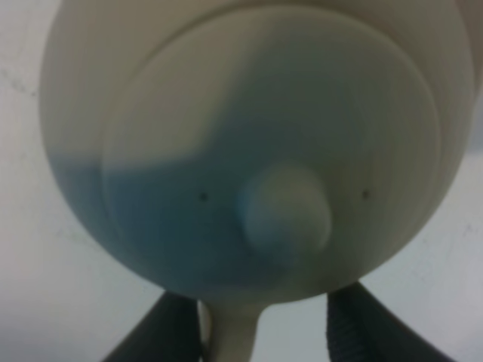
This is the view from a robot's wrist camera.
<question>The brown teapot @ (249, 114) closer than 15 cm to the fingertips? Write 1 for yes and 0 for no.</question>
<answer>1</answer>
